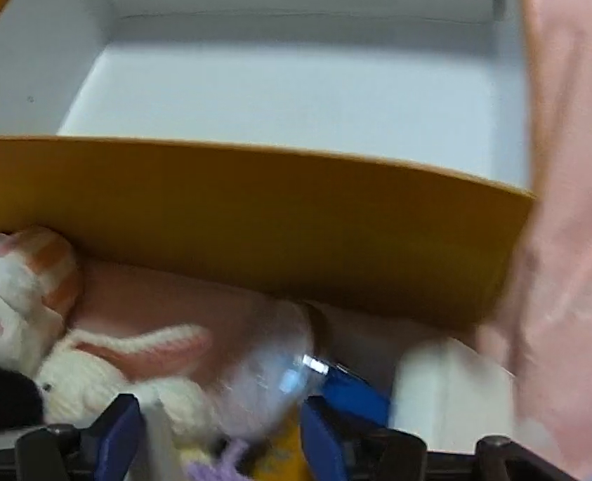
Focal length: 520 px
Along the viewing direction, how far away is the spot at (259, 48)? ~346 mm
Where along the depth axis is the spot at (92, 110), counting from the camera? ~351 mm
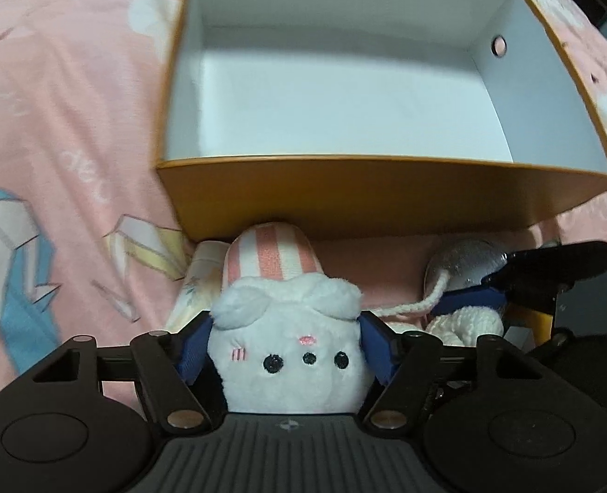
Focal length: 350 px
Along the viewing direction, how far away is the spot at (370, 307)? ~235 mm
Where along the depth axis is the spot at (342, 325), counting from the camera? ~135 mm
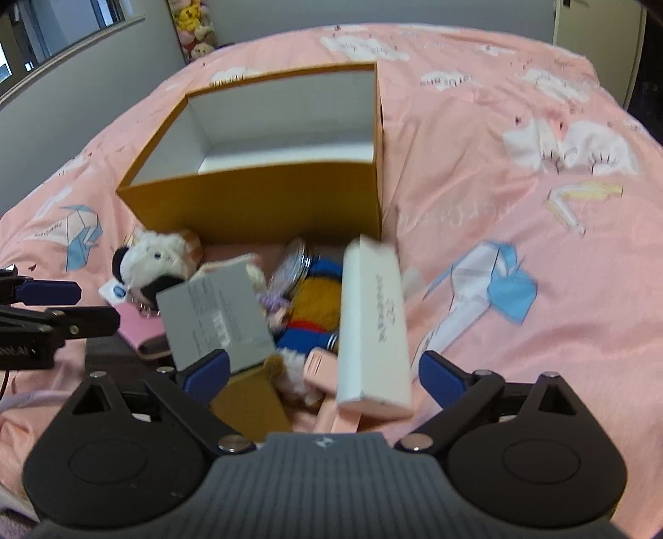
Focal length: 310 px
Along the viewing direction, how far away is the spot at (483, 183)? ~276 mm
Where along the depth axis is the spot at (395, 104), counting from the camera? ~458 mm
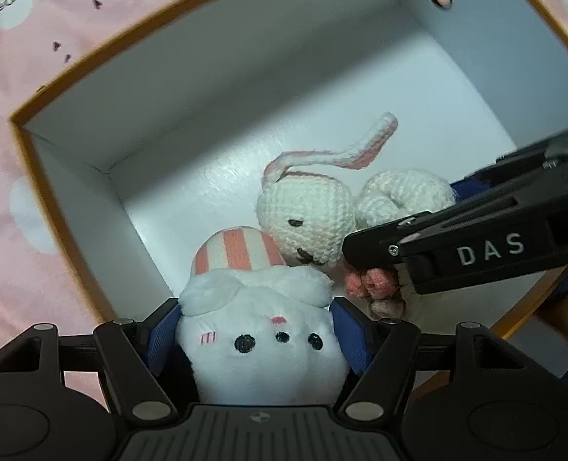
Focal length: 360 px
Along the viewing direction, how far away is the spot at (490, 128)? ~254 mm
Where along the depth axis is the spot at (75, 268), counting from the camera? ~132 mm
